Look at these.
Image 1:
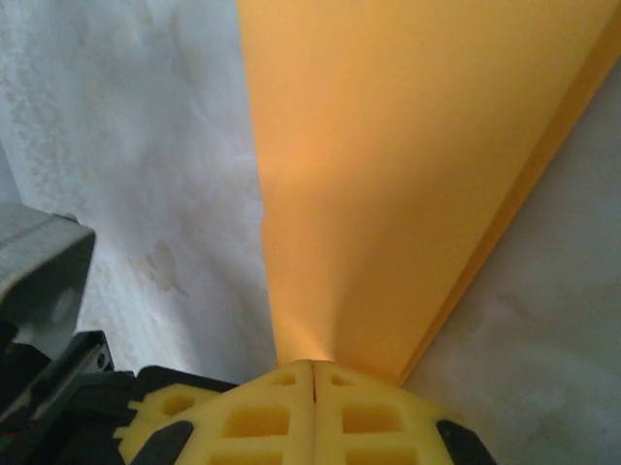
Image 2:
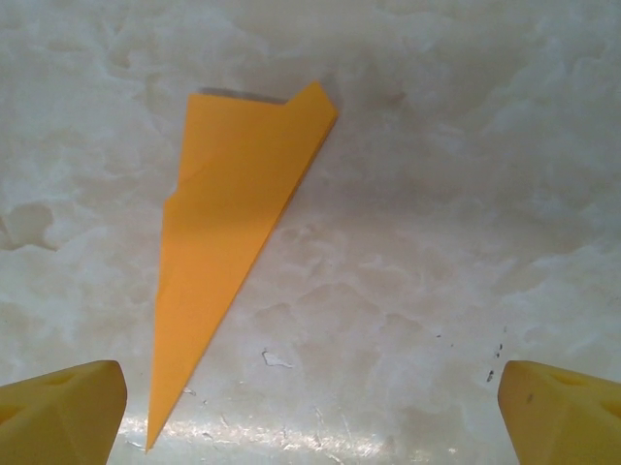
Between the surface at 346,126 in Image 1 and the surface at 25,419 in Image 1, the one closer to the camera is the surface at 346,126 in Image 1.
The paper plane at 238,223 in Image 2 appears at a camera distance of 0.198 m.
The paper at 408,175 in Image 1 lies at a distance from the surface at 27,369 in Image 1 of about 0.112 m.
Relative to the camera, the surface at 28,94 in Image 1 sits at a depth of 0.309 m.
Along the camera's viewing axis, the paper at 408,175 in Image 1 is 0.073 m out.
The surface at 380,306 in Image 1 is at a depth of 0.088 m.
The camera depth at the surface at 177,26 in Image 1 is 0.117 m.
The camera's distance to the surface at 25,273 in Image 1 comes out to 0.080 m.
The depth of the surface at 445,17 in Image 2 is 0.203 m.
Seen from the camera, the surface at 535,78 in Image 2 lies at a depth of 0.199 m.
